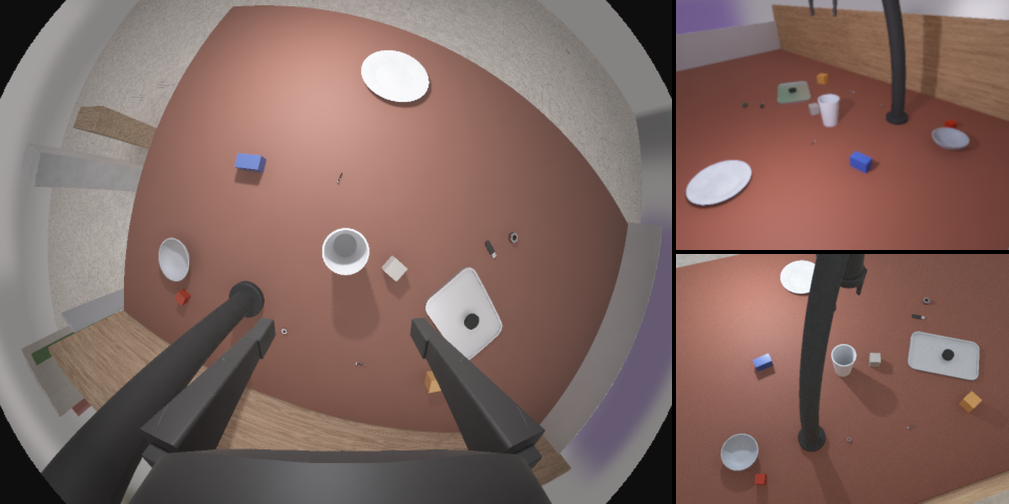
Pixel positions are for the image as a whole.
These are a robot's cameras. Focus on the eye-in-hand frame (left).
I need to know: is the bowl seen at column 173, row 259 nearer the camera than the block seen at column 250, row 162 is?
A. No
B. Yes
A
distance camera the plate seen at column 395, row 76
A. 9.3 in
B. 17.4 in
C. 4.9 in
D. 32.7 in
B
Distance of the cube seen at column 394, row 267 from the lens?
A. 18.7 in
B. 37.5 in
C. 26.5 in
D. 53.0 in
A
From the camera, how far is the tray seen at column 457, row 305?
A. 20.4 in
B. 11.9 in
A
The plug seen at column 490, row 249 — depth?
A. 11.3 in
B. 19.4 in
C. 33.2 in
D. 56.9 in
B
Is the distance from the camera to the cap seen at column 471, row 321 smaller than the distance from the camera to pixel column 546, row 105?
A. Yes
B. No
A
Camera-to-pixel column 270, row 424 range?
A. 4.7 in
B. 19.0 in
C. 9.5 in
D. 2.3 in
B
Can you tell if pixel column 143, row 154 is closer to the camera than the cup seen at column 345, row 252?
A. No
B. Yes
A
